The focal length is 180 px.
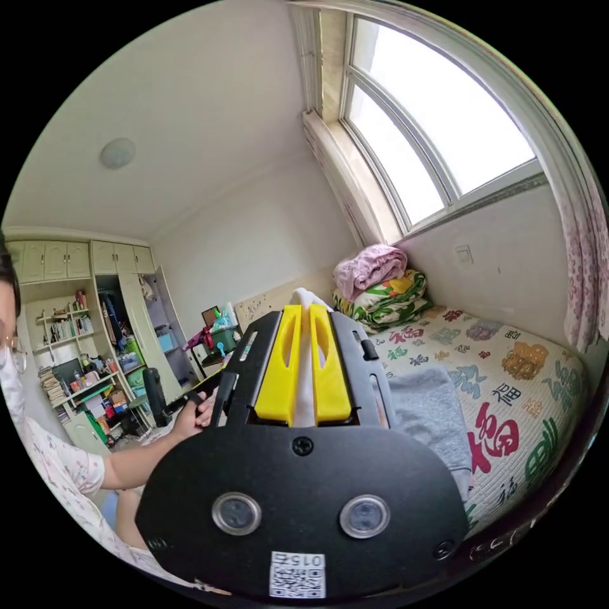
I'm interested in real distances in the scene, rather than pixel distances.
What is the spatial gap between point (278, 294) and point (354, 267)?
179.2cm

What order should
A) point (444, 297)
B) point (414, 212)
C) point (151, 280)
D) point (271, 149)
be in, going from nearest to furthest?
point (444, 297), point (414, 212), point (271, 149), point (151, 280)

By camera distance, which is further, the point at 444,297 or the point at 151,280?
the point at 151,280

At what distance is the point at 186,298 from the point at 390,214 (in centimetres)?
398.5

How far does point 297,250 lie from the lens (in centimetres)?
302.9

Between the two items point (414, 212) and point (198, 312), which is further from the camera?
point (198, 312)

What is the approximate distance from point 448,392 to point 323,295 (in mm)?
2639

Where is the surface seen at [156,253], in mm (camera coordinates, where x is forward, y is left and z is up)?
(3265, 3571, 1343)

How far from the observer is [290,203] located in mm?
2888

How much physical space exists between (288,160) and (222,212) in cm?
163.4

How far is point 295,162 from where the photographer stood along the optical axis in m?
2.735

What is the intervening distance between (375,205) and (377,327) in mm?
1458

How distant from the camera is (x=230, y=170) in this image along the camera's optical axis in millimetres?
2525

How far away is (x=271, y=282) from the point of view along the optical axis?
10.402ft

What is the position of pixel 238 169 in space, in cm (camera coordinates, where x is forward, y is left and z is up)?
(255.6, 124.6, 258.1)

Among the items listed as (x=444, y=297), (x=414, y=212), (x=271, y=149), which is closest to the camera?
(x=444, y=297)

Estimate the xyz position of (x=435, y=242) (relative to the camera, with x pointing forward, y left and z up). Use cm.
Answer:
(120.1, -108.0, 55.9)

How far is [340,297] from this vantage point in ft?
7.842

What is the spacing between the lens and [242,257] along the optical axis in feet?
10.259

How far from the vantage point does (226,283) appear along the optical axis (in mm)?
3235

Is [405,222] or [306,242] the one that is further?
[306,242]

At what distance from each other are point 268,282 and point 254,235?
0.915 metres

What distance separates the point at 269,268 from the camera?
3.127m
